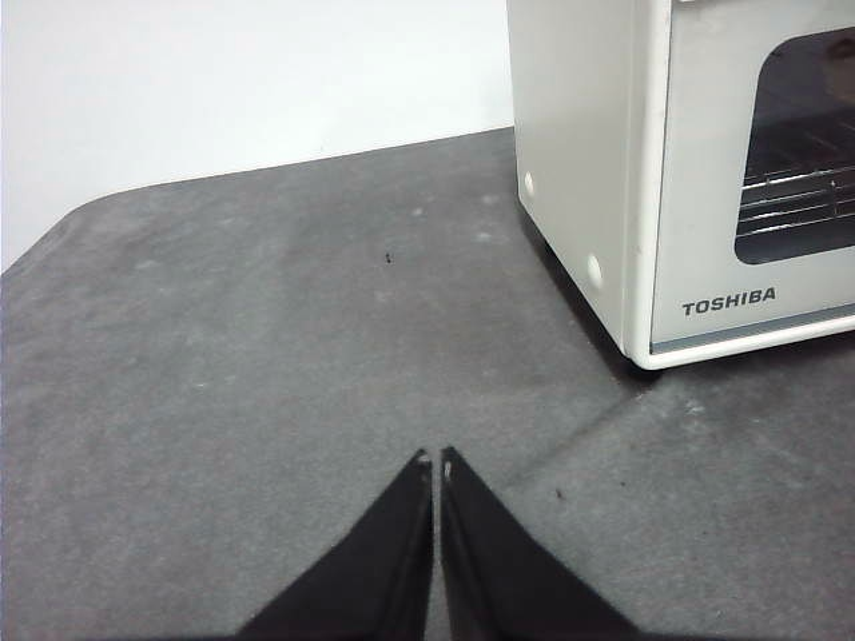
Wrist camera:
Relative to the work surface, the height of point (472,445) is 0 mm.
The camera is 206 mm above the work surface.
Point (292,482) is 0 mm above the work surface.
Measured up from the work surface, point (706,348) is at 32 mm.
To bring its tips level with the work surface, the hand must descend 112 mm.
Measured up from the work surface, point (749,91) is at 144 mm.
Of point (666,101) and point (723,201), point (666,101) is higher.
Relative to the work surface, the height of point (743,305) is 51 mm.
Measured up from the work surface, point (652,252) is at 88 mm.
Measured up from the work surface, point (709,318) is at 47 mm.
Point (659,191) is 113 mm above the work surface.
